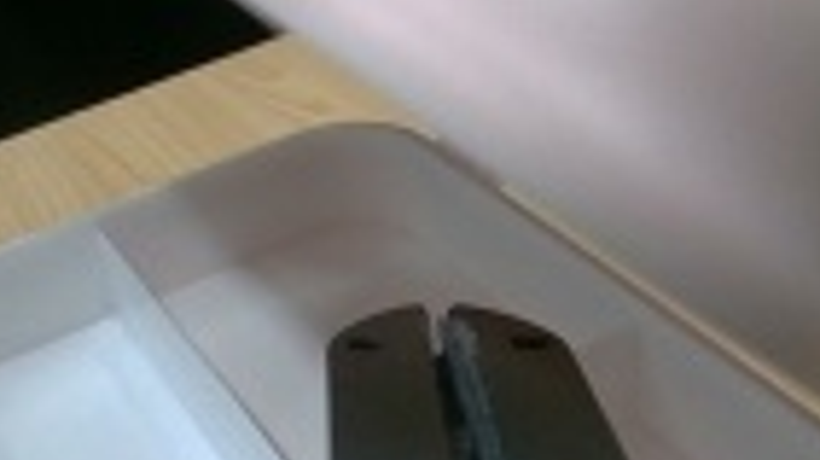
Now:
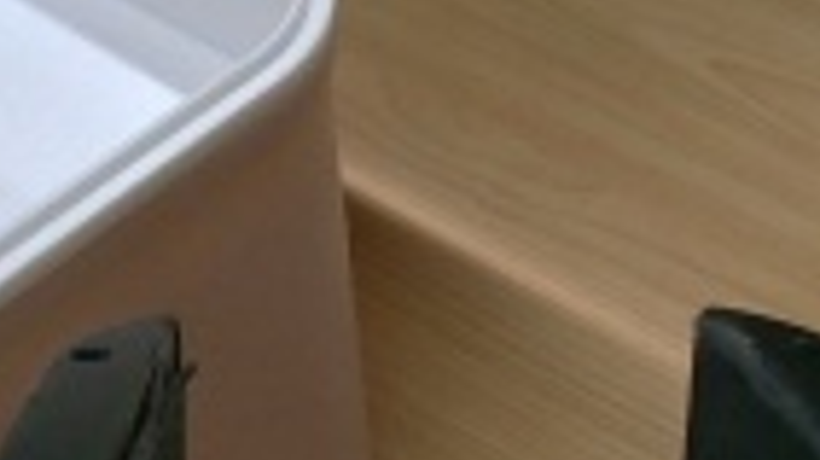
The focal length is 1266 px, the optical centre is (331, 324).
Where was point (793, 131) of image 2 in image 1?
out of view
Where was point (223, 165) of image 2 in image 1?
out of view
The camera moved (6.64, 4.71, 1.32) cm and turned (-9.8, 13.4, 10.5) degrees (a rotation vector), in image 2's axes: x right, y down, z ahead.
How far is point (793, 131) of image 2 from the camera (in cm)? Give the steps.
In image 1: out of view, so can't triangulate
Depth by eye ≈ 33.5 cm
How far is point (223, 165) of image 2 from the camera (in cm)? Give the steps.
In image 1: out of view, so can't triangulate
Depth by eye ≈ 16.8 cm
